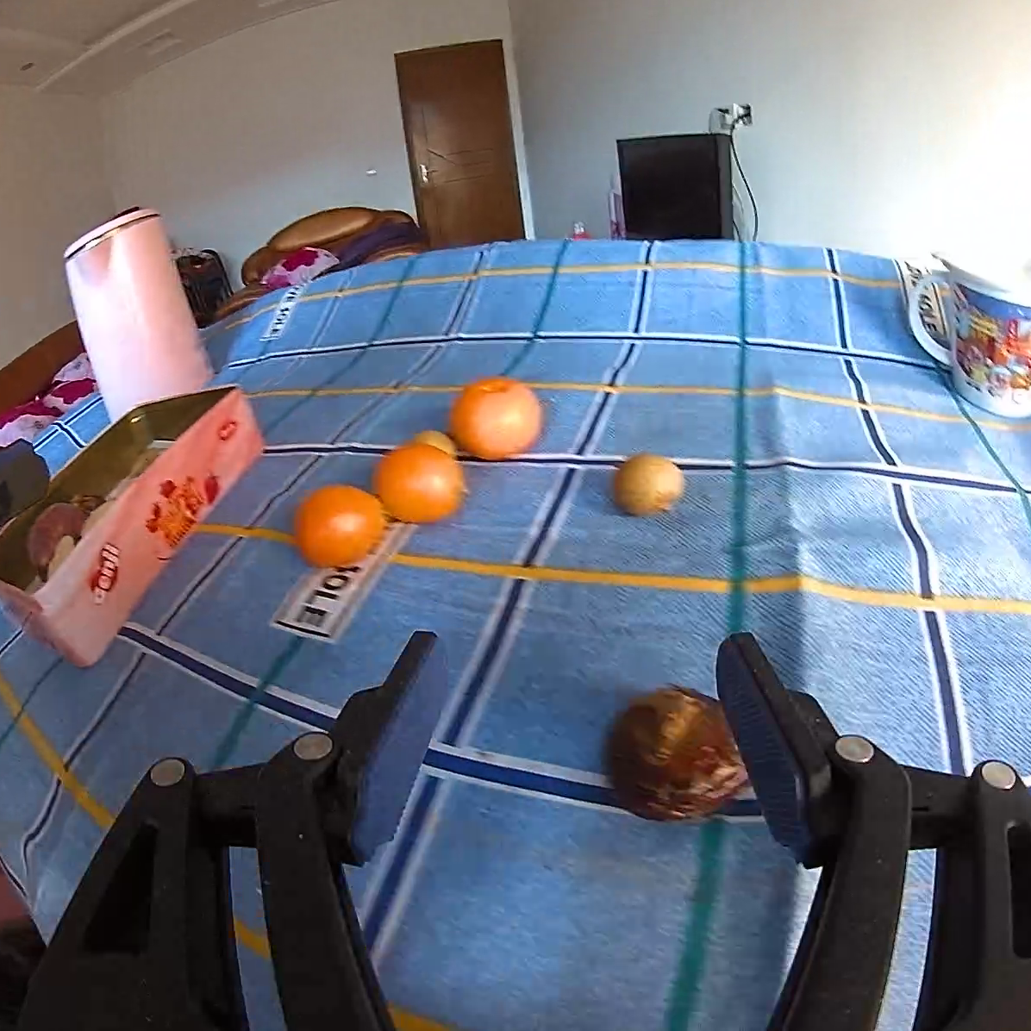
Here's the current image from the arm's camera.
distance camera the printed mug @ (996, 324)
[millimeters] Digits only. 234
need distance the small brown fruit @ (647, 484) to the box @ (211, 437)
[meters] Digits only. 0.252
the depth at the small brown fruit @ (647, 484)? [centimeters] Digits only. 21.0
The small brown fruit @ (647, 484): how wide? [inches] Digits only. 1.1
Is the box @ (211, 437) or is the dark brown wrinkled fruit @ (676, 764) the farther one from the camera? box
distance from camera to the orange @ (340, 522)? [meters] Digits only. 0.198
